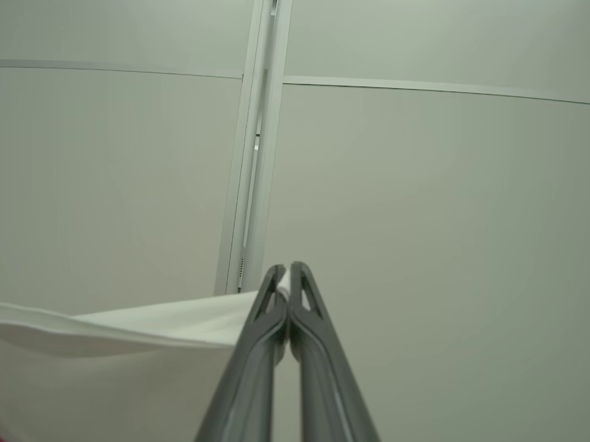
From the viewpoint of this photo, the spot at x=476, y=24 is 17.2 in away.
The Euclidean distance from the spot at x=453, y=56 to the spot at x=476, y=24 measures 2.5 in.
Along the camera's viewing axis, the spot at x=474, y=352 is 15.1 in out.
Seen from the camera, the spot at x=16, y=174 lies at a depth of 16.7 in.
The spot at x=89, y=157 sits 16.5 in from the camera.
